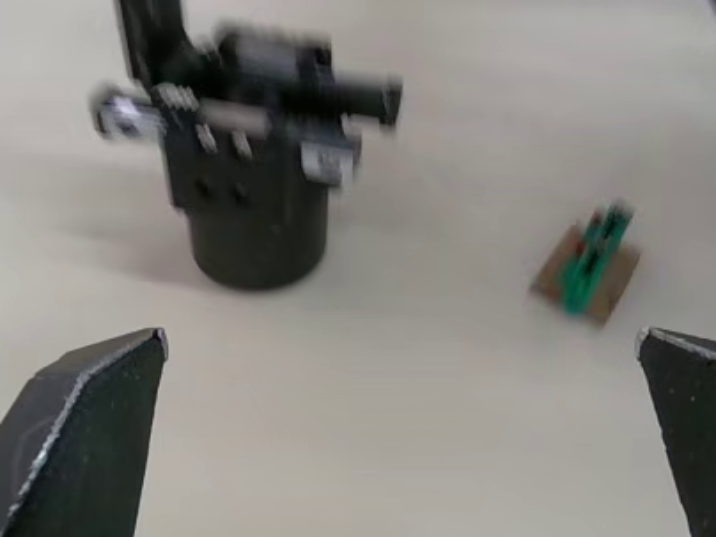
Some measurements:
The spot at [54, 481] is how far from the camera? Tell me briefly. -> The depth of the spot at [54, 481] is 6.4 centimetres.
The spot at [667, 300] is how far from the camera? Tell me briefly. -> The depth of the spot at [667, 300] is 25.0 centimetres.
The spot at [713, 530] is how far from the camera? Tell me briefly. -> The depth of the spot at [713, 530] is 8.2 centimetres.
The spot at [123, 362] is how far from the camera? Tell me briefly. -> The depth of the spot at [123, 362] is 8.3 centimetres.
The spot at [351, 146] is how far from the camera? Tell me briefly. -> The depth of the spot at [351, 146] is 20.4 centimetres.
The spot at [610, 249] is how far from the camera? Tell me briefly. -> The depth of the spot at [610, 249] is 24.8 centimetres.
